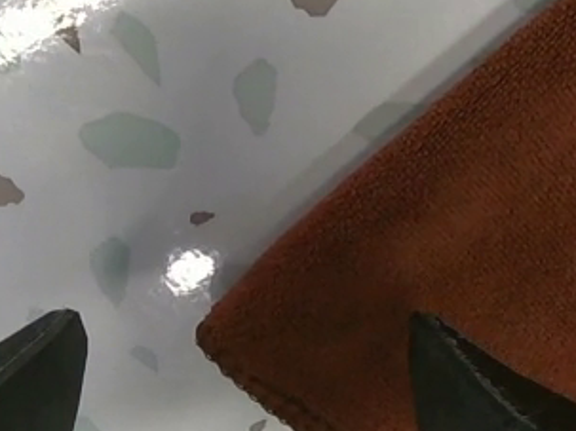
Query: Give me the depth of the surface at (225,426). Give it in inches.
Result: About 7.1 in from the camera.
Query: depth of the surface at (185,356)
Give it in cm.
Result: It's roughly 17.2 cm from the lens.
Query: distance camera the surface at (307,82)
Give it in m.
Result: Looks like 0.147 m.
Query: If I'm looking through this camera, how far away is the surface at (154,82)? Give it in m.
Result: Somewhere near 0.147 m.
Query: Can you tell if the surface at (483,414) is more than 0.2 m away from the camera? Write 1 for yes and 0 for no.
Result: 0
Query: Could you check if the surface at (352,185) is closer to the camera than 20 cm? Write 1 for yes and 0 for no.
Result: 1
